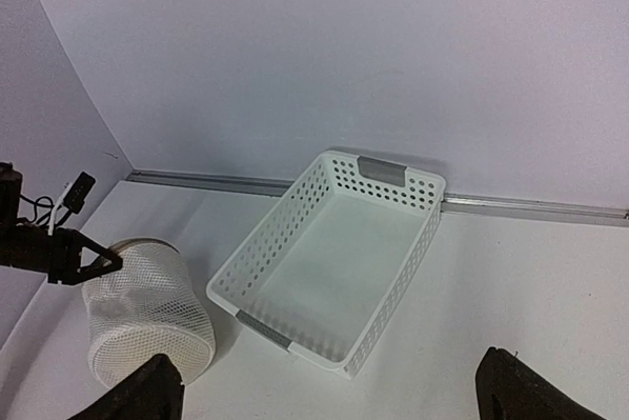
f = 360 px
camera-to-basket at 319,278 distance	50.5 cm
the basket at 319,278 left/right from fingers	Left by 1.5 cm
